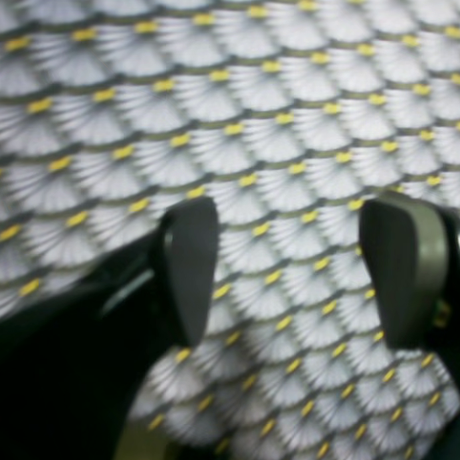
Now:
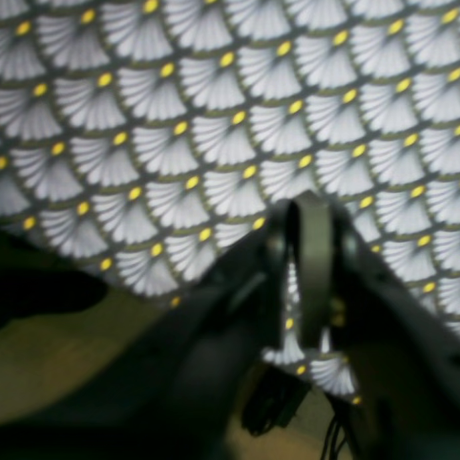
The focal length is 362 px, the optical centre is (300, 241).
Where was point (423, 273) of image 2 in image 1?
[275, 310]
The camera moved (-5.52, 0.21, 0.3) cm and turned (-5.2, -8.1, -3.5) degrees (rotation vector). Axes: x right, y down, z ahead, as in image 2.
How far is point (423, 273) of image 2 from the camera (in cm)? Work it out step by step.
Match in image 1: (275, 310)
Lens distortion: small
Corrected for the turn = (275, 310) rotated by (5.2, 8.1, 3.5) degrees = (323, 276)
Parallax in x = 323 - 423 = -100 px
Pixels from centre = 323 - 300 = 23 px
Depth = (focal length * move right - pixels from centre * move ahead) / parallax = (362 * (-5.52) - 23 * 0.3) / (-100) = (-1998.24 - 6.9) / (-100) = -2005.14 / (-100) = 20.1 cm
